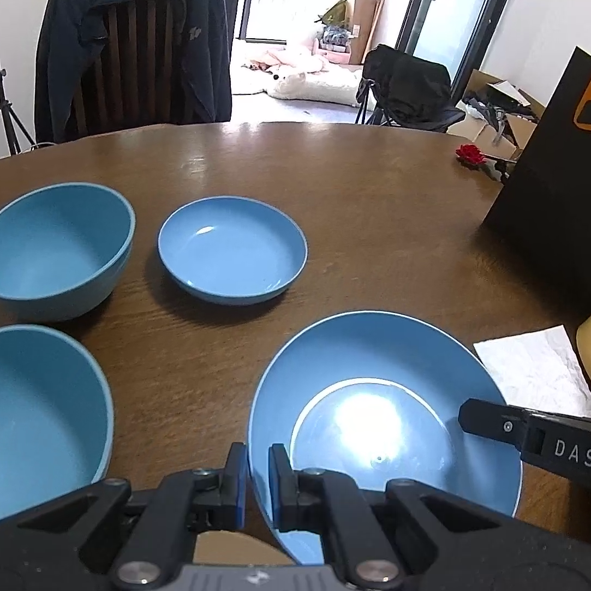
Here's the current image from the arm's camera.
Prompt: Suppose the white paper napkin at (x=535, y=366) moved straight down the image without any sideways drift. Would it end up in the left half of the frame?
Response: No.

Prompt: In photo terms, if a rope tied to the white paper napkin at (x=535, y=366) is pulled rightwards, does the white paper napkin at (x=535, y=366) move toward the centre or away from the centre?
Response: Away from the centre.

